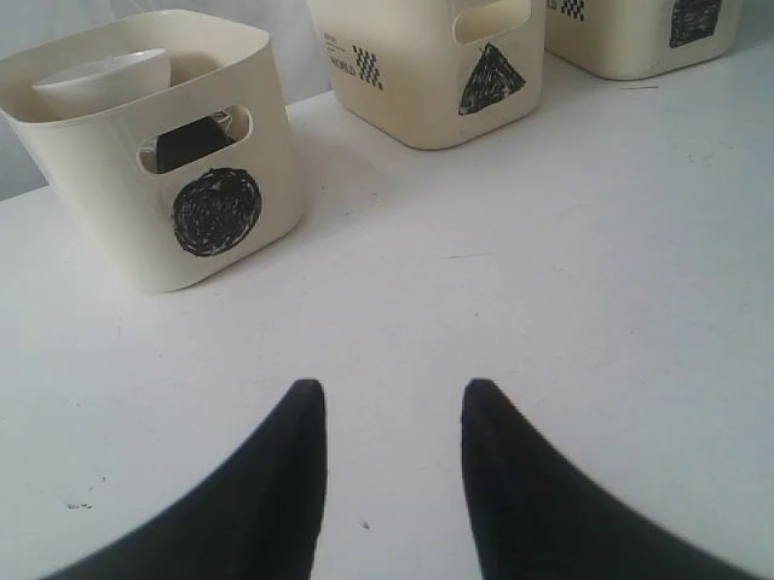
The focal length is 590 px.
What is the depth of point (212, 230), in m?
0.42
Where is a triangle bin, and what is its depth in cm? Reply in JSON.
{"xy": [425, 65], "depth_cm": 48.6}
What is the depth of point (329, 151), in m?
0.60
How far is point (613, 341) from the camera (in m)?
0.33
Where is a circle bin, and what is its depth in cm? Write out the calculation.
Pixel: (159, 158)
Edges: (53, 185), (285, 110)
Size in the image = √((285 − 53)² + (185 − 110)²) = 244 px
Real size ≈ 15.7 cm
Depth = focal length × real size / size in the image = 590 × 15.7 / 244 = 38.0 cm
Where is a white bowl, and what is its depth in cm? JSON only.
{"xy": [98, 81], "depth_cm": 47.7}
